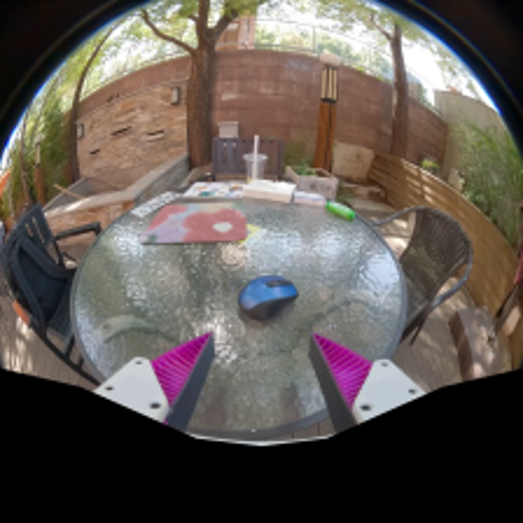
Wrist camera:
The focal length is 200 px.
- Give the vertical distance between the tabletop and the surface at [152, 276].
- It's 0 millimeters up.
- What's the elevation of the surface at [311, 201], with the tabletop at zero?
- It's 17 millimeters up.
